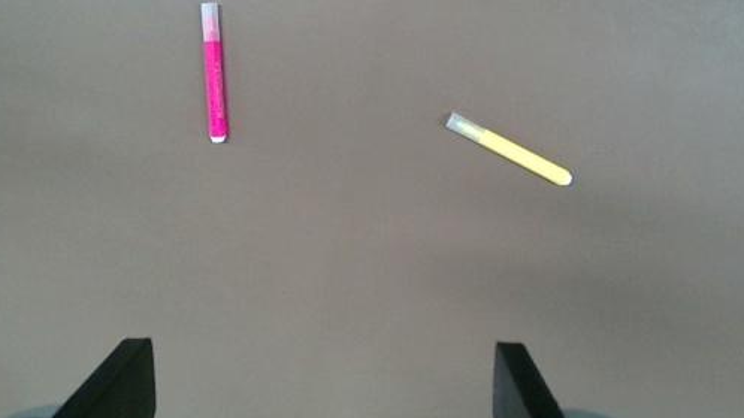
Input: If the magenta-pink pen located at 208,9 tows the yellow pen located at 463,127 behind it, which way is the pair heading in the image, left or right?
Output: left
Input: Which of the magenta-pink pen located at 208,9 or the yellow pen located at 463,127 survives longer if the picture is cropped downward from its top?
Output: the yellow pen
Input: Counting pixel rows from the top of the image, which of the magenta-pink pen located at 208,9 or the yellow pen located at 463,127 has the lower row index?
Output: the magenta-pink pen
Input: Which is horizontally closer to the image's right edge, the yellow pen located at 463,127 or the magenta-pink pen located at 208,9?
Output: the yellow pen
